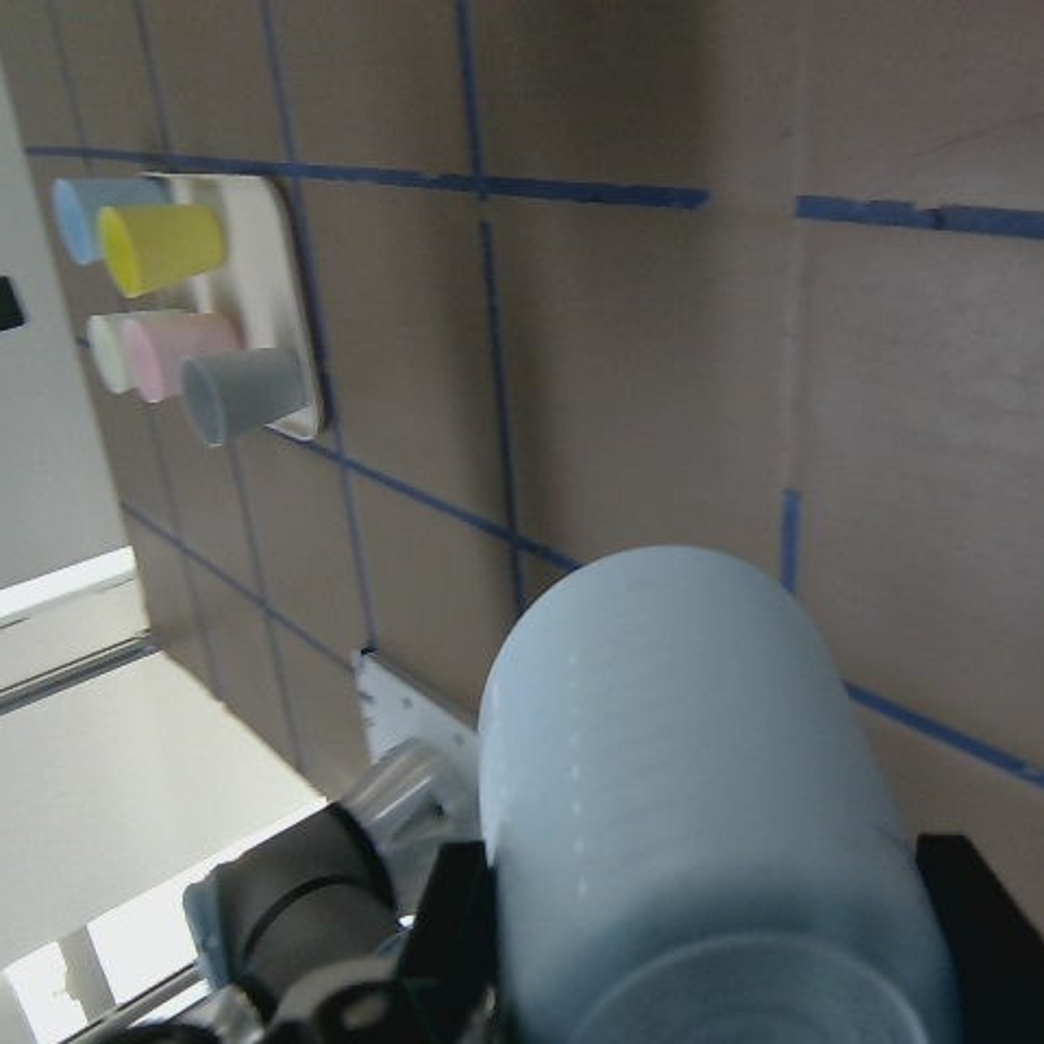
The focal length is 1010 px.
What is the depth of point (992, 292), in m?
0.405
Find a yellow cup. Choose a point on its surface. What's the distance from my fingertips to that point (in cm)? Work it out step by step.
Where the fingertips would meet: pixel (702, 893), depth: about 16.0 cm
Yellow cup: pixel (155, 249), depth: about 83.1 cm
Ahead = object depth - fingertip depth = 83.1 - 16.0 = 67.1 cm
Right of the fingertips: about -40.7 cm
Down from the fingertips: about -28.1 cm
Distance = sqrt(ahead^2 + right^2 + down^2) = sqrt(67.1^2 + (-40.7)^2 + (-28.1)^2) = 83.4 cm
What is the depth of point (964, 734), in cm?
48.8
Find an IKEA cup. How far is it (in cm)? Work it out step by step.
Location: (238, 392)
Edge pixels: (188, 406), (301, 372)
Span in pixels = sqrt((301 - 188)^2 + (406 - 372)^2) = 118 px
True span: about 9.5 cm
Depth = focal length * true span / span in pixels = 1010 * 9.5 / 118 = 81.3 cm
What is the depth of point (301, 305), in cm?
83.1
